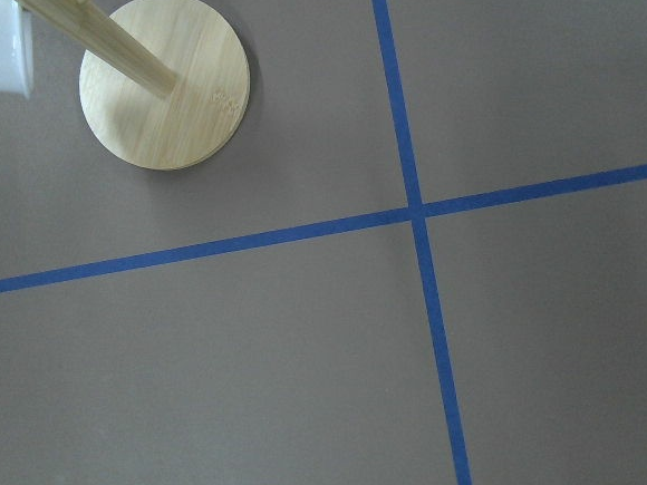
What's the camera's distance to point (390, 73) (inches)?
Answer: 14.6 inches.
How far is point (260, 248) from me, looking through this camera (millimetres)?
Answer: 381 millimetres.
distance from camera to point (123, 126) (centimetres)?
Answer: 37.6 centimetres.
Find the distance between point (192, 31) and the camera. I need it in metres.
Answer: 0.371 metres.
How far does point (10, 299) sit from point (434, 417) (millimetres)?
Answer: 332 millimetres.
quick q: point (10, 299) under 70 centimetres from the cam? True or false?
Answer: True.
